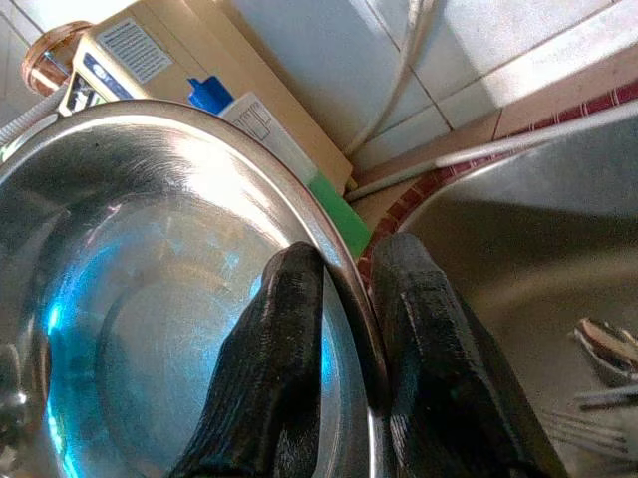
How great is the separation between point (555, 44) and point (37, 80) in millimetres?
540

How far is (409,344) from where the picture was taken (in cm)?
6.4

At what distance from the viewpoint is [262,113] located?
1.055 ft

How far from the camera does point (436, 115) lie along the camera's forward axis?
0.420m

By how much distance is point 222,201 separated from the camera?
0.126m

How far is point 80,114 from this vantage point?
0.397 feet

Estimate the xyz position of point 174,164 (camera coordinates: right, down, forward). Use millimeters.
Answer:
(-45, -22, 127)

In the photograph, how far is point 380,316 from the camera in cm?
8.2

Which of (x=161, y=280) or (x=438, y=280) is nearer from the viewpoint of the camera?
(x=438, y=280)

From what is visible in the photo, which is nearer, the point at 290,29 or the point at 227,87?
the point at 227,87

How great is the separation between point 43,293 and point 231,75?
0.296m

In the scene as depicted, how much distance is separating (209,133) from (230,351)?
6.0 cm

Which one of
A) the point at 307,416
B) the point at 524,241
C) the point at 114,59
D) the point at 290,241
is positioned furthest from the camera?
the point at 524,241

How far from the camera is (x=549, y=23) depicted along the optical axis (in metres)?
0.324

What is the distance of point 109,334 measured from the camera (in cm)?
15.4

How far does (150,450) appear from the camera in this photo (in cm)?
14.2

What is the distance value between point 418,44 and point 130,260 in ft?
1.122

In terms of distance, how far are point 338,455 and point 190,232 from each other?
0.274 feet

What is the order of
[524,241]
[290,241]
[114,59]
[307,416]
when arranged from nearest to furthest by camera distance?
[307,416] → [290,241] → [114,59] → [524,241]

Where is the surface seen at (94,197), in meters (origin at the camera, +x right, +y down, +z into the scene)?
(-0.082, -0.014, 0.146)

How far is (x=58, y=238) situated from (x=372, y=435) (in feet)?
0.451

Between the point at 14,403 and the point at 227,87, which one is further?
the point at 227,87

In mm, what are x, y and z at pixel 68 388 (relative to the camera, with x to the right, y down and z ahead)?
(-99, 61, 157)
